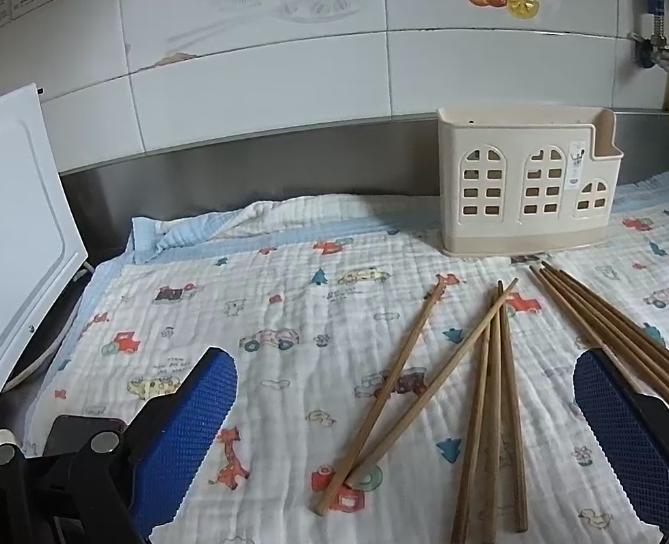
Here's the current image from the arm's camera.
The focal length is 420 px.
How far into the scene is the printed cloth seen at (278, 311), counting from the camera? Answer in cm. Roughly is fine. 39 centimetres
How far into the scene is pixel (442, 495), counting from the camera? Answer in cm. Roughly is fine. 22 centimetres
How far into the scene is pixel (275, 31), counting from the camera? Answer in cm. Roughly is fine. 44 centimetres
How far into the scene is pixel (119, 189), counting from the camera? Answer in cm. Roughly is fine. 52 centimetres
